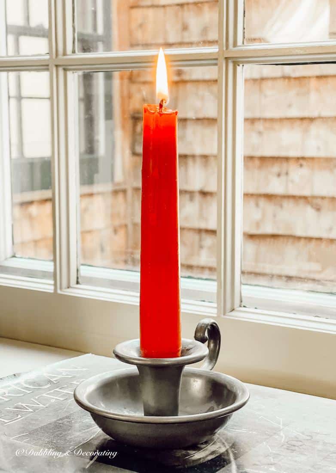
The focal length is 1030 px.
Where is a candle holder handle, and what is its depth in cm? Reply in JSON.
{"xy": [212, 339], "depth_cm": 69.8}
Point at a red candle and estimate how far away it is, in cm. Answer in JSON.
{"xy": [159, 229], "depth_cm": 59.7}
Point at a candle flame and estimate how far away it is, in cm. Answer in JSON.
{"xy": [161, 78], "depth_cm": 61.5}
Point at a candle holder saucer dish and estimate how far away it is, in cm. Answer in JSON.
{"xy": [164, 395], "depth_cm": 61.5}
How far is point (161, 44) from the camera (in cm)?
89.9
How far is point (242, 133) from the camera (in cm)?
85.0
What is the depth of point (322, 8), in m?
0.800
